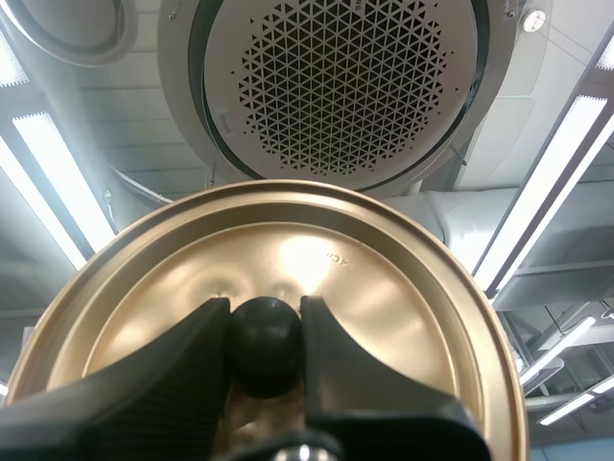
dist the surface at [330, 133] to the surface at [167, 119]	114.4 centimetres
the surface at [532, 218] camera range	156.5 centimetres
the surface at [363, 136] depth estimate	111.6 centimetres
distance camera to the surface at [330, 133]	109.9 centimetres
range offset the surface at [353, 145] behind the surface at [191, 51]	23.5 centimetres
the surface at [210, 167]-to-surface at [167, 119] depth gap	71.0 centimetres
